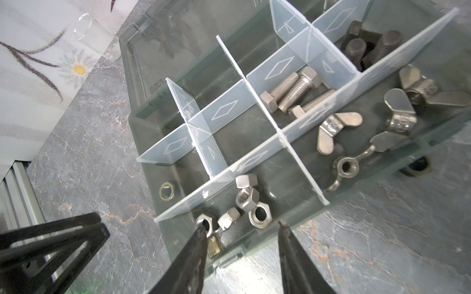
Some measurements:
How far do the fingertips need to slide left or right to match up with the nut at x=205, y=220?
a: right: 1.6 in b: left: 1.6 in
b
Question for the scene: gripper goes 1 in ahead in its facing direction — is the nut at x=205, y=220 still beyond it?
a: No b: Yes
b
